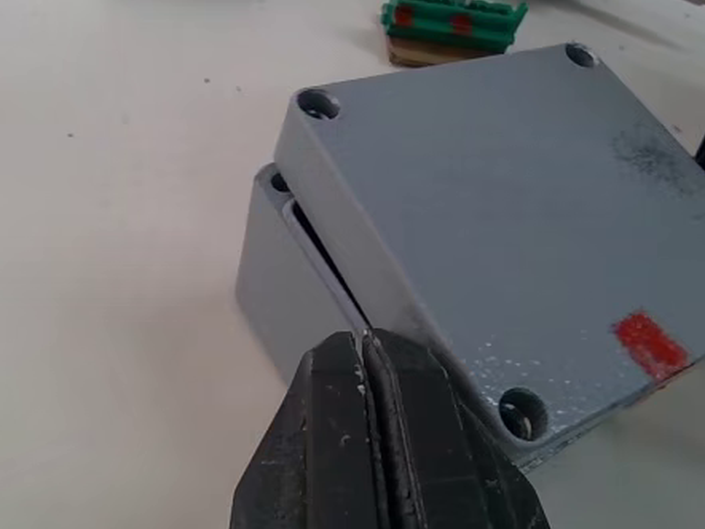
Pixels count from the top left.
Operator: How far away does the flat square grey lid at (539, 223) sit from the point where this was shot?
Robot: 11 centimetres
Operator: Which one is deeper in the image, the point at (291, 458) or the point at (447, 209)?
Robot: the point at (447, 209)
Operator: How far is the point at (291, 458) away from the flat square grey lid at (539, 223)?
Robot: 6 centimetres
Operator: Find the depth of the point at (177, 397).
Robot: 13 centimetres
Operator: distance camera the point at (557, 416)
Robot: 9 centimetres
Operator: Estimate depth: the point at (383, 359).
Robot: 9 centimetres
